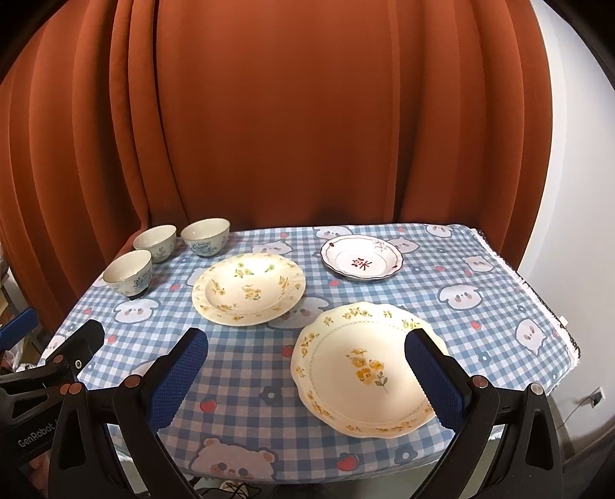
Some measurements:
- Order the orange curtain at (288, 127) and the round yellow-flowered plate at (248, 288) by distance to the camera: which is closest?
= round yellow-flowered plate
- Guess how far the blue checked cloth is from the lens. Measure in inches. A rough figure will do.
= 12
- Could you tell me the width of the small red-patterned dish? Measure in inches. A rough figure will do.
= 7
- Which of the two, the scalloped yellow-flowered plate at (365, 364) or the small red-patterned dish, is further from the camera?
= small red-patterned dish
